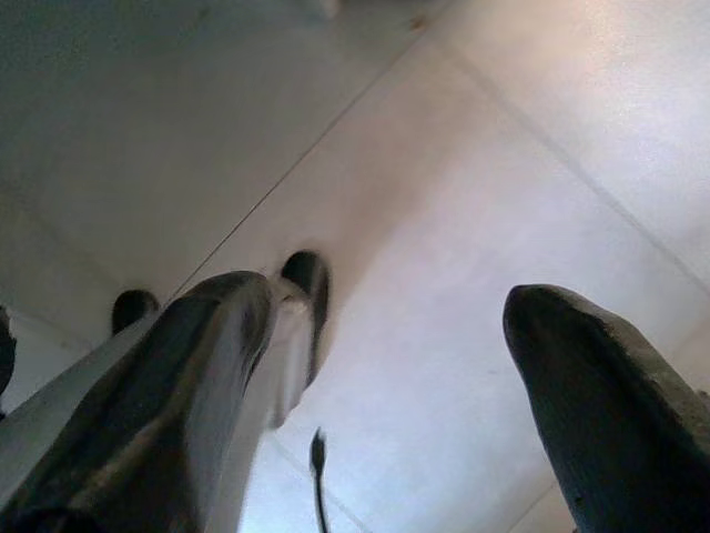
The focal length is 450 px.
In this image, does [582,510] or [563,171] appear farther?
[563,171]

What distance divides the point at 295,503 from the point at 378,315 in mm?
310

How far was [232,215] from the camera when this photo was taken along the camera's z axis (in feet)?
2.101

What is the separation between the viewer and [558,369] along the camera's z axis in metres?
0.080

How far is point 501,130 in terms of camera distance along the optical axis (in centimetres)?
62.1

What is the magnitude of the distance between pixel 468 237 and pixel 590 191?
0.604ft

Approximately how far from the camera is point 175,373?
0.202ft

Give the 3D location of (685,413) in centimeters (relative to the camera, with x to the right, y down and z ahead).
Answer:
(4.3, 2.0, 5.8)

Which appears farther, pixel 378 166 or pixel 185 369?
pixel 378 166

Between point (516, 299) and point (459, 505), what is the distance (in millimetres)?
664

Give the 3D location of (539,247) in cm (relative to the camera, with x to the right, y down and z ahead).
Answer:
(25.8, -2.0, 62.7)

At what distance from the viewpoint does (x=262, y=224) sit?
63.8cm

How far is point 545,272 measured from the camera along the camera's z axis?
2.061ft

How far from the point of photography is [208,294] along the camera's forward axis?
0.080 meters

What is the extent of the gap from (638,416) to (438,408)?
619mm

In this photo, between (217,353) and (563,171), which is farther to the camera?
(563,171)

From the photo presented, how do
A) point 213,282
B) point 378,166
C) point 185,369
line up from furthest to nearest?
1. point 378,166
2. point 213,282
3. point 185,369

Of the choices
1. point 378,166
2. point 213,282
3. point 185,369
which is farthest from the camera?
point 378,166

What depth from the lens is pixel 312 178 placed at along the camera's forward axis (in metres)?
0.630

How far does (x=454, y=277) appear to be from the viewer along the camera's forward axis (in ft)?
2.069

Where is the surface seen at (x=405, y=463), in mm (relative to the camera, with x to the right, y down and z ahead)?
(73, 294, 653)

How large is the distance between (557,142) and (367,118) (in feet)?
0.880

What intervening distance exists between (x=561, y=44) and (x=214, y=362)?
2.330 ft
